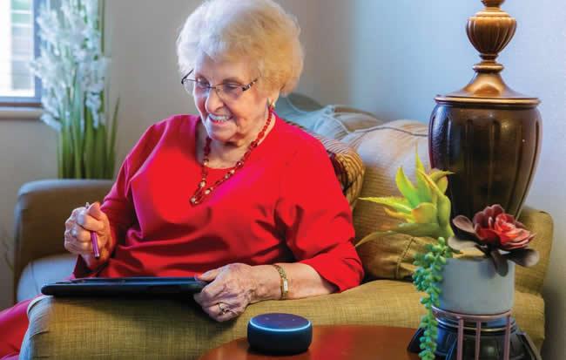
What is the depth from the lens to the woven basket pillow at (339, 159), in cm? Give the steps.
Edges: (285, 119), (353, 208)
True span across the line of sight ≈ 20.9 cm
Span in pixels = √((353 - 285)² + (208 - 119)²) = 112 px
Focal length ≈ 1320 px
Distance from the camera = focal length · true span / span in pixels = 1320 · 20.9 / 112 = 246.3 cm
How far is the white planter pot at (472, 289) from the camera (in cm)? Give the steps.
Edges: (440, 286), (514, 286)
True span across the line of sight ≈ 10.4 cm
Span in pixels = 514 - 440 = 74 px
Distance from the camera = focal length · true span / span in pixels = 1320 · 10.4 / 74 = 185.5 cm
